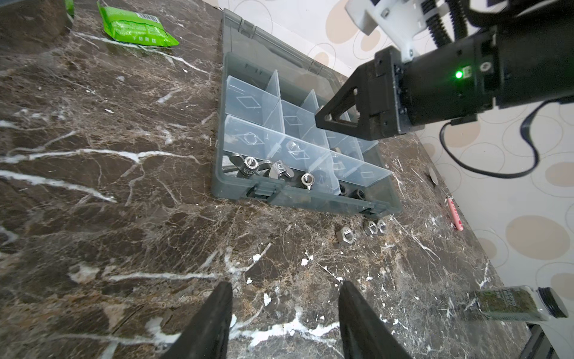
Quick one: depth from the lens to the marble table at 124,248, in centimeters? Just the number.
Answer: 16.8
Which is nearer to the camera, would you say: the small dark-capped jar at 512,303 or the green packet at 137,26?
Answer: green packet
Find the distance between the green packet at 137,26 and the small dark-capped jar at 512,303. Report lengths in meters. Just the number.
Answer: 0.733
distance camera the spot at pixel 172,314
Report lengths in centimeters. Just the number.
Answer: 16.4
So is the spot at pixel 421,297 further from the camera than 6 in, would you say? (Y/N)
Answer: Y
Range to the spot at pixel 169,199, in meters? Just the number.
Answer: 0.203
